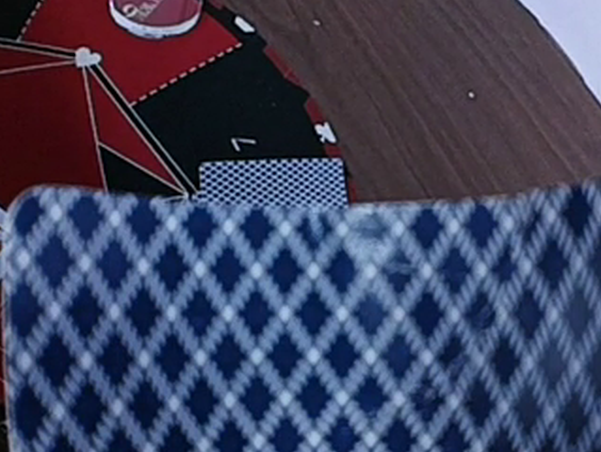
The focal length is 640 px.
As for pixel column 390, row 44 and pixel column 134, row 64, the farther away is pixel column 390, row 44.
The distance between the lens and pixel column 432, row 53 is 45.9 cm.
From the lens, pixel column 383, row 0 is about 47.1 cm away.
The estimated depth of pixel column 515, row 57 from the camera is 49.0 cm.
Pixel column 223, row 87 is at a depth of 38.5 cm.
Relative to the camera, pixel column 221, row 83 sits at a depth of 38.5 cm.
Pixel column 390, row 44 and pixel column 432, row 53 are 3.4 cm apart.
